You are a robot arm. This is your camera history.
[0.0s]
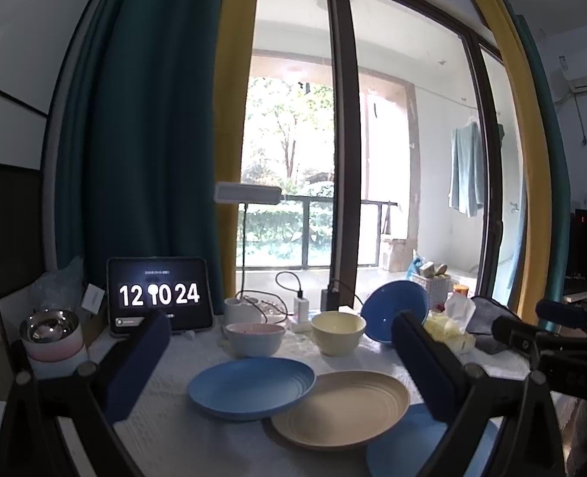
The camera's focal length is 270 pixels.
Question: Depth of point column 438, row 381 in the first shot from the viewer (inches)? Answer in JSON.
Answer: {"value_in": 2.7}

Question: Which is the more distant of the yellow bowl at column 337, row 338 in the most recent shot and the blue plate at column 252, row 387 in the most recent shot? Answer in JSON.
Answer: {"value": "yellow bowl"}

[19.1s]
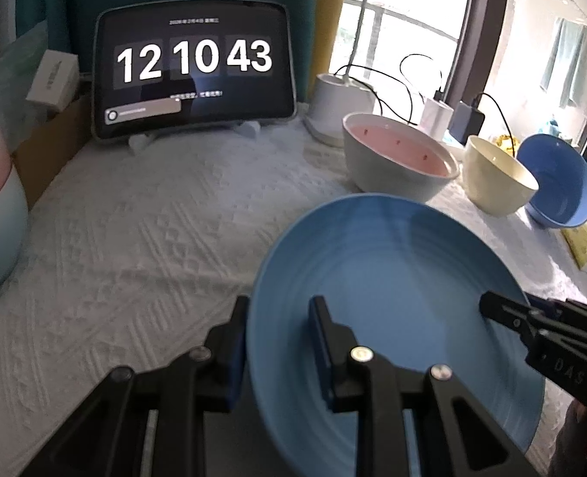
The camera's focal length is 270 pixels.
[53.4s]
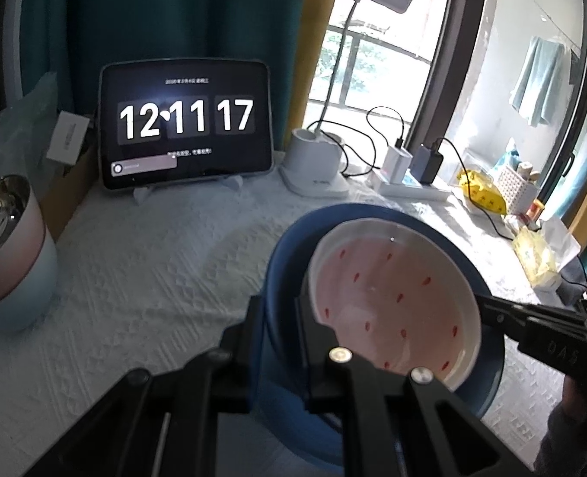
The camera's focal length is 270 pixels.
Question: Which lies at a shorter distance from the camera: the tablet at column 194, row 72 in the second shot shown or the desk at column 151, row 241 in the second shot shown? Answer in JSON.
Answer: {"value": "desk"}

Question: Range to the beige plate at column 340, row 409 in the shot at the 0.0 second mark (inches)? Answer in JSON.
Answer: {"value_in": 13.7}

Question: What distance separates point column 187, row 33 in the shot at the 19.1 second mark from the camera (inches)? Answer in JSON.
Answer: {"value_in": 8.9}

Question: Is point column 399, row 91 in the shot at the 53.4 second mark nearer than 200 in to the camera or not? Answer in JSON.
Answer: {"value": true}

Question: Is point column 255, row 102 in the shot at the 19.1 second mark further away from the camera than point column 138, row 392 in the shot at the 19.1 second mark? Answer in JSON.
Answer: {"value": true}

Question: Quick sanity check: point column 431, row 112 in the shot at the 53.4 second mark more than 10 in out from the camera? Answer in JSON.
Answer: {"value": true}

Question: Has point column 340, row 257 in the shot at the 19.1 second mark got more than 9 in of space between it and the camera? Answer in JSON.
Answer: {"value": false}

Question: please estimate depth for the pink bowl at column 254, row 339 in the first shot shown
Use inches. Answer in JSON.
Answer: {"value_in": 18.0}

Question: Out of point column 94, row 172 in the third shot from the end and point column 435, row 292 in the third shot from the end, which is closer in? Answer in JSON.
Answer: {"value": "point column 94, row 172 in the third shot from the end"}

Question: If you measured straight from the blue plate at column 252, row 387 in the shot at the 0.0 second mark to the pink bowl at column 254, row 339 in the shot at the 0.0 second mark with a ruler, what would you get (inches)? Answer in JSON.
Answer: {"value_in": 3.6}

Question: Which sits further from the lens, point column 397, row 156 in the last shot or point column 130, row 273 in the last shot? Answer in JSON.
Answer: {"value": "point column 397, row 156 in the last shot"}

